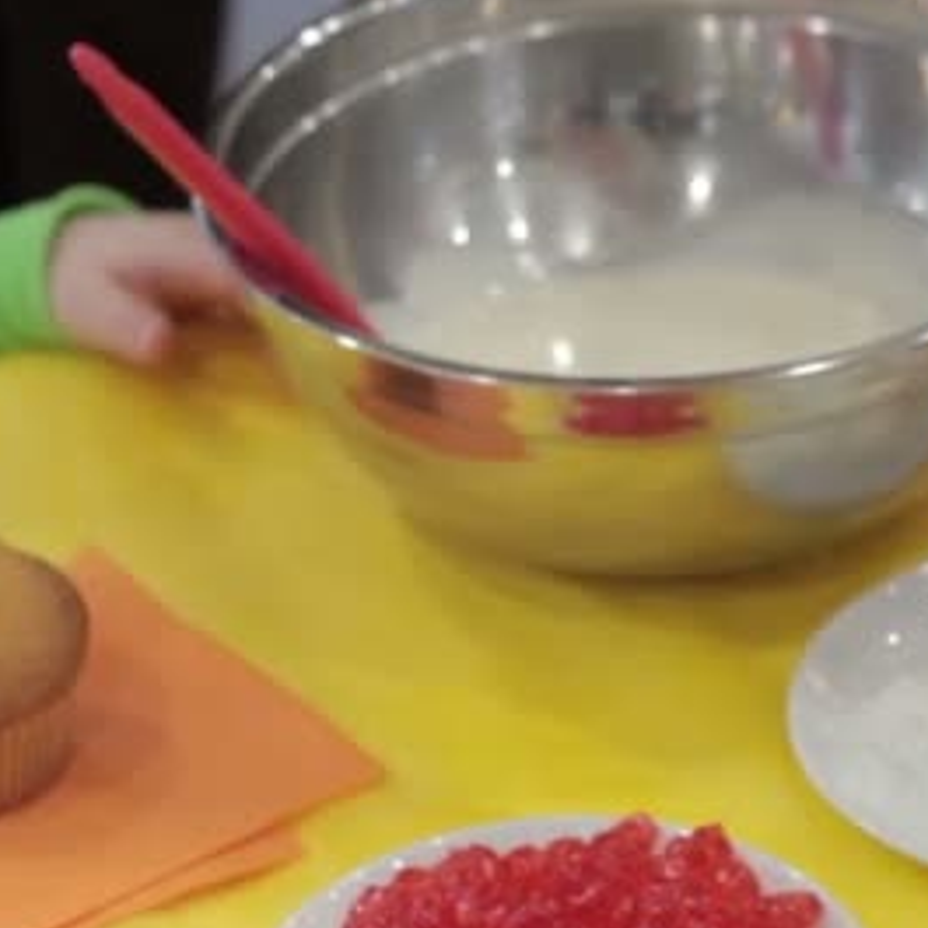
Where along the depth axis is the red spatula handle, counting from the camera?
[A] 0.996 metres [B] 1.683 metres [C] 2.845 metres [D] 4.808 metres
A
